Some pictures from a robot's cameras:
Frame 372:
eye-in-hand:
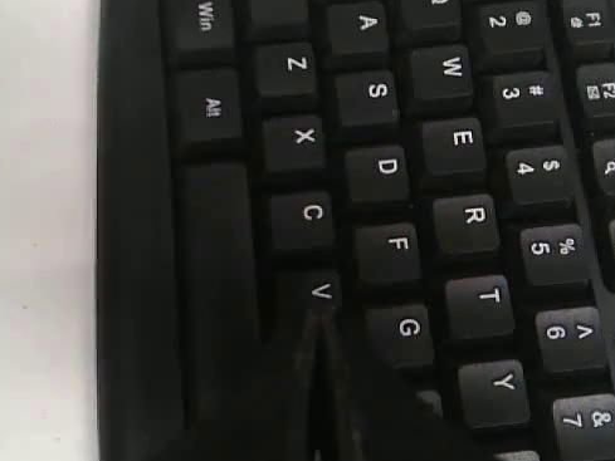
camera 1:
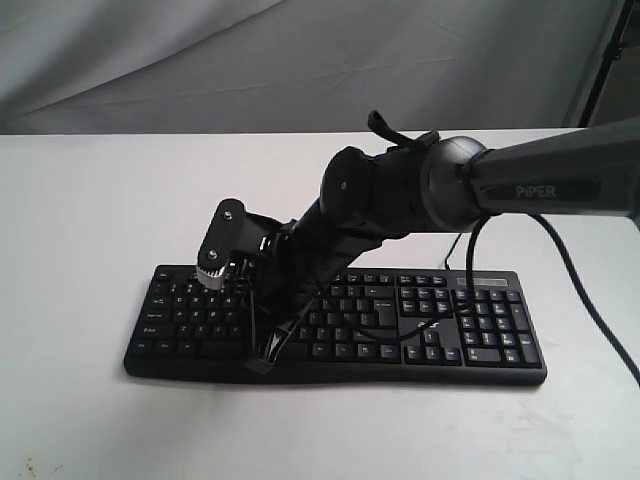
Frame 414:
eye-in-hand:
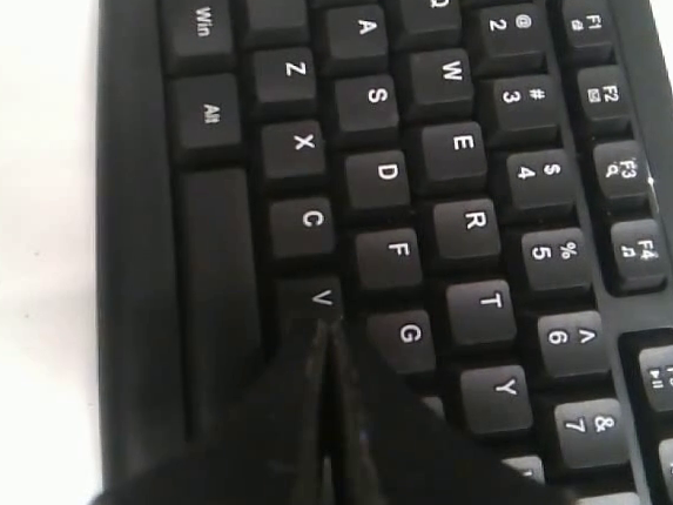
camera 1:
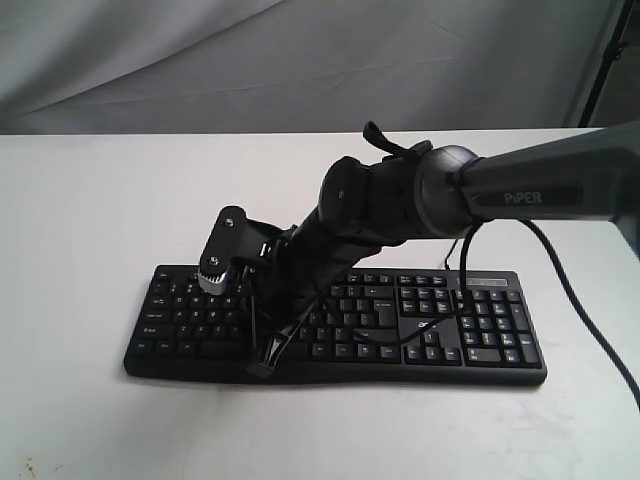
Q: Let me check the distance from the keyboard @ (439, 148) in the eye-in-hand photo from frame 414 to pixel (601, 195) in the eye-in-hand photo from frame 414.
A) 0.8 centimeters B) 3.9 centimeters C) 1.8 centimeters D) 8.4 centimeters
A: B
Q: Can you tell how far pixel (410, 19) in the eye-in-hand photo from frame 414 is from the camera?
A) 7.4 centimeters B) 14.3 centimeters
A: B
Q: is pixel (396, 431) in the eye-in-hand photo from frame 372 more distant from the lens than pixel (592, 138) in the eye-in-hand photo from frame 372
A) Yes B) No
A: B
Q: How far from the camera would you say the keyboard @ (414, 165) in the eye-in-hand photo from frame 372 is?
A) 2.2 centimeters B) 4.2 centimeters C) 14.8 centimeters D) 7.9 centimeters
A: C
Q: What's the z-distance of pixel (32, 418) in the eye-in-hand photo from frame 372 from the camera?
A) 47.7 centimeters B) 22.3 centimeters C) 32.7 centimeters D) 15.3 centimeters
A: D
